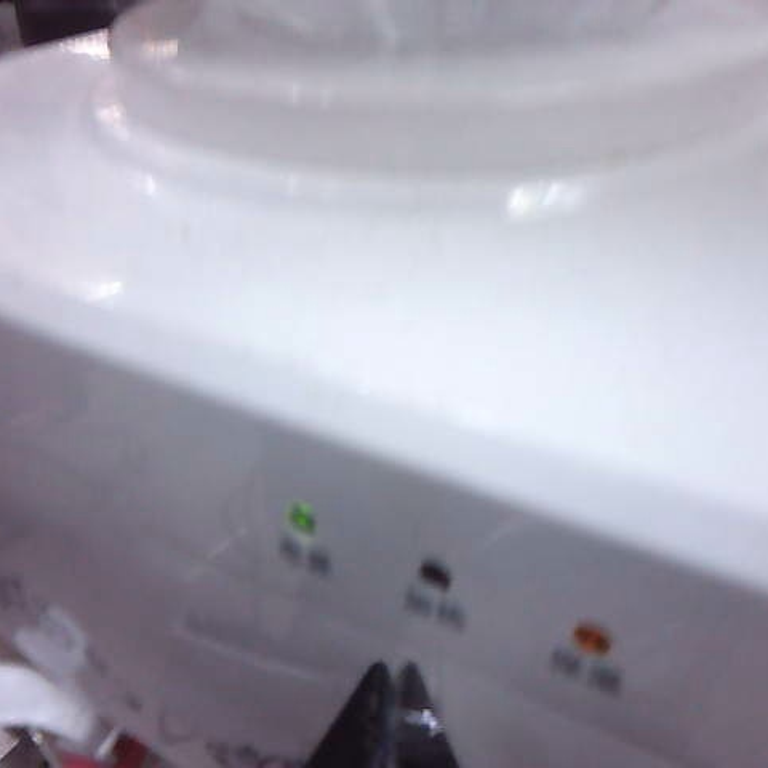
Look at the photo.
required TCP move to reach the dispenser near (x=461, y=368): right: 1 cm, up: 3 cm, forward: 3 cm
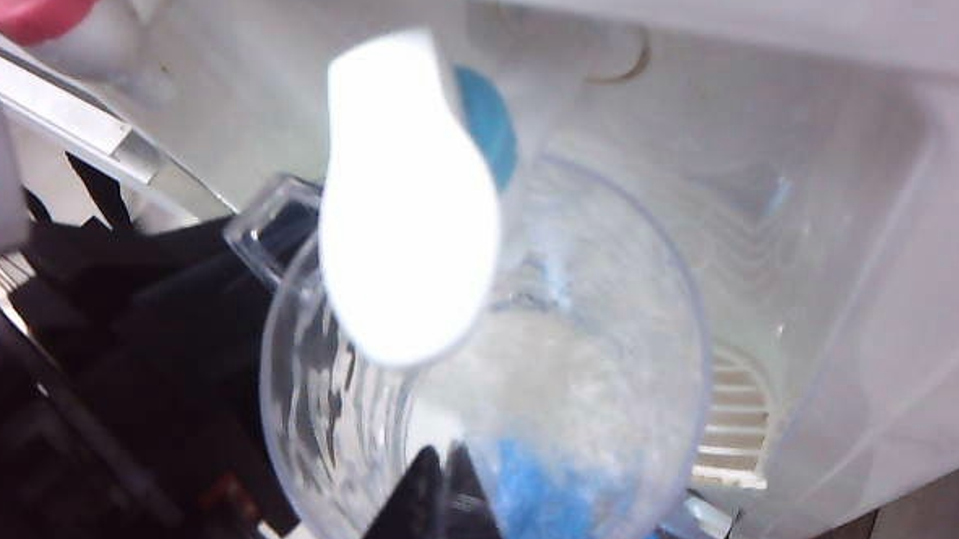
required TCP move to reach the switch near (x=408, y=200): left: 0 cm, up: 4 cm, forward: 0 cm
